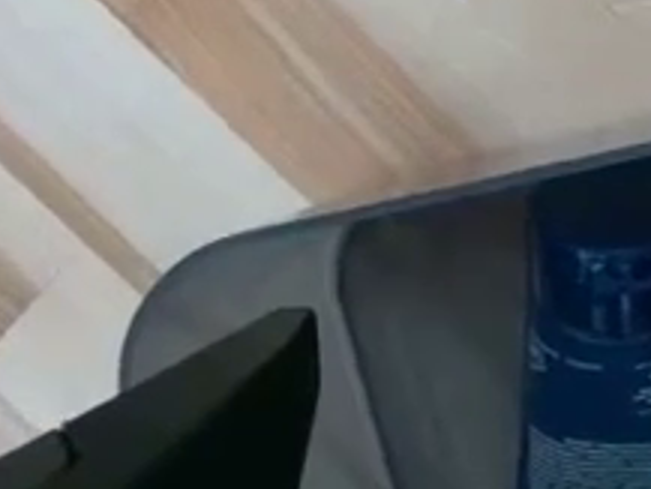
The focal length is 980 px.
<question>What's the camera depth reading for point (469,352), in m? Leave out the unit.</question>
<answer>0.22</answer>
<question>If you stretched a string from point (577,103) straight to point (94,268), how long would it be, in m? Leave out the unit.</question>
<answer>0.12</answer>
<question>Distance of point (517,472) from the lens, in m? Leave out the unit.</question>
<answer>0.23</answer>
<question>Checking: how far is point (163,103) from point (469,481), in m? Leave out the unit.</question>
<answer>0.11</answer>
<question>depth from camera for point (163,103)
Measure in m. Leave out the unit.</question>
<answer>0.23</answer>
